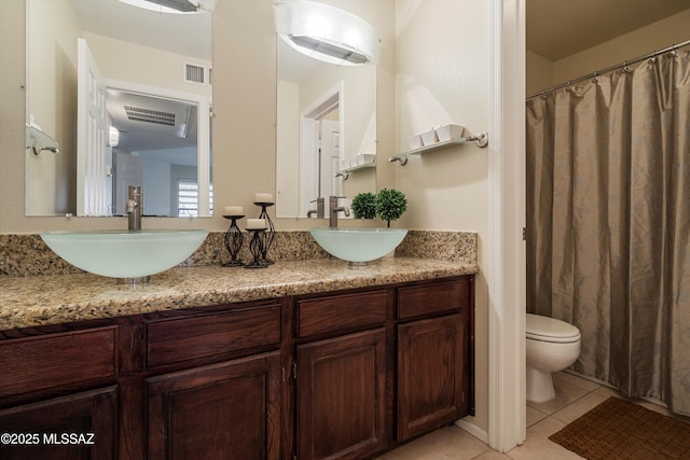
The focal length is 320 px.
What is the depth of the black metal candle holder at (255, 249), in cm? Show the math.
Edges: (256, 229), (256, 268)
True size: about 17.1 cm
Size in pixels = 268 - 229 = 39 px
Distance from the camera = focal length * true size / size in pixels = 320 * 17.1 / 39 = 140.3 cm
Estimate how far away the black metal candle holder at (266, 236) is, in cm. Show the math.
Edges: (264, 200), (273, 263)
True size: about 29.9 cm
Size in pixels = sqrt((273 - 264)^2 + (263 - 200)^2) = 64 px
Distance from the camera = focal length * true size / size in pixels = 320 * 29.9 / 64 = 149.5 cm
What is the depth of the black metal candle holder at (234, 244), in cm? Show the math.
Edges: (234, 215), (233, 267)
True size: about 22.9 cm
Size in pixels = sqrt((234 - 233)^2 + (267 - 215)^2) = 52 px
Distance from the camera = focal length * true size / size in pixels = 320 * 22.9 / 52 = 140.9 cm
